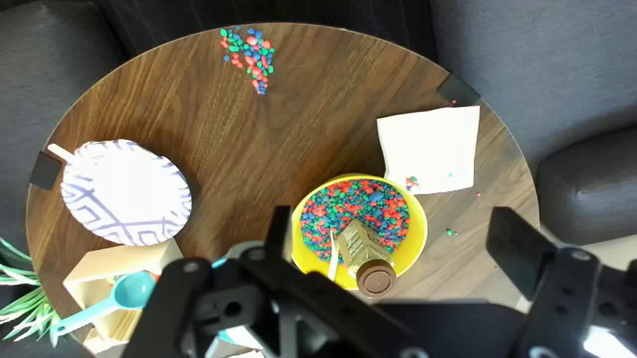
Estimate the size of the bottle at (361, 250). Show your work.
Physical size ~ 10.1 cm
Edge pixels: (347, 225), (386, 295)
Apparent size = sqrt((386 - 347)**2 + (295 - 225)**2) = 80 px
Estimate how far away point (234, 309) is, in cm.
11.5
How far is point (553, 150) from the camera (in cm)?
117.5
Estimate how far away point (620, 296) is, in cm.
11.1
